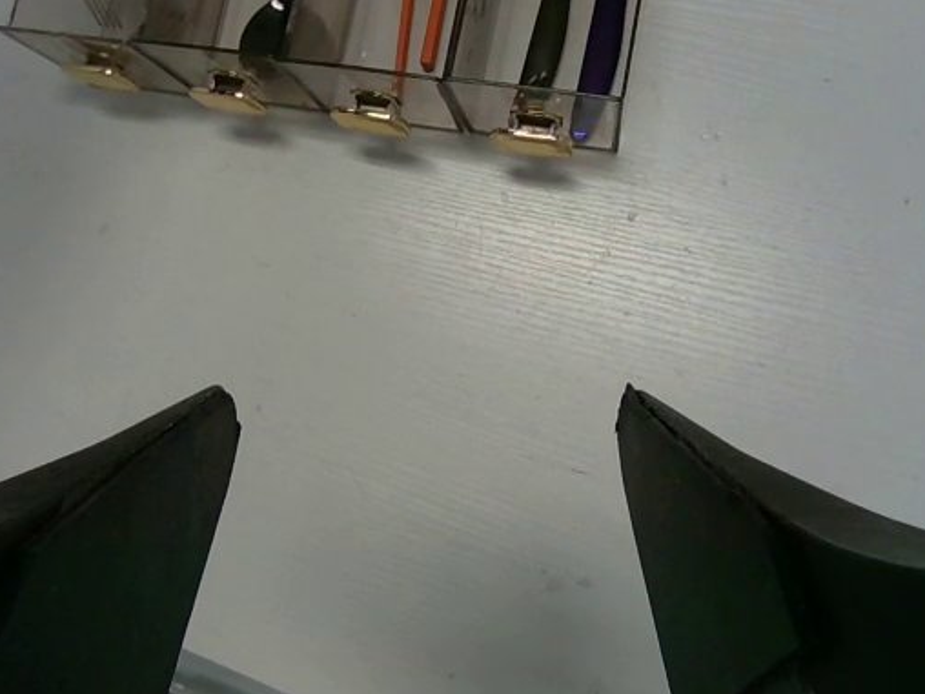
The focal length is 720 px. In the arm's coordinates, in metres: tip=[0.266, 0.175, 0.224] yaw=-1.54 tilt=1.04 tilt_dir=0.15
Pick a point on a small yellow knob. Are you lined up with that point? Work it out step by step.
Small yellow knob: pixel (368, 113)
Where the gripper would land if lowered straight down: (531, 420)
Offset right in the image: about -0.073 m
Offset up in the image: about 0.149 m
Image right, in the arm's axes = (cos(yaw), sin(yaw)) = (cos(-1.54), sin(-1.54)) = (0.031, -1.000)
Image up, in the arm's axes = (-sin(yaw), cos(yaw)) = (1.000, 0.031)
Move = offset right * image right + offset up * image up = -0.073 * (0.031, -1.000) + 0.149 * (1.000, 0.031) = (0.147, 0.078) m
Goal = tip + move = (0.266, 0.175) + (0.147, 0.078) = (0.413, 0.253) m
Length of the move = sqrt(0.147^2 + 0.078^2) = 0.166 m
Lined up (within 0.02 m)? 0.166 >= 0.02, so no
